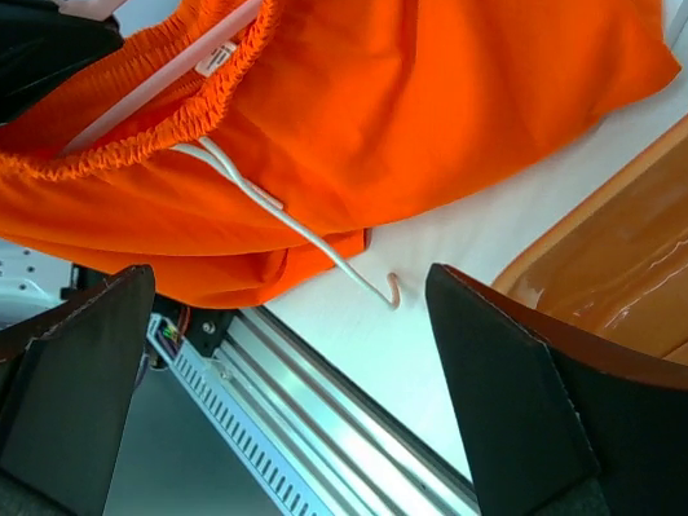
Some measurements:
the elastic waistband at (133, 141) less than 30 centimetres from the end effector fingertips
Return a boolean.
true
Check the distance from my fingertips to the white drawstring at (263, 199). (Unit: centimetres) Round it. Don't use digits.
nineteen centimetres
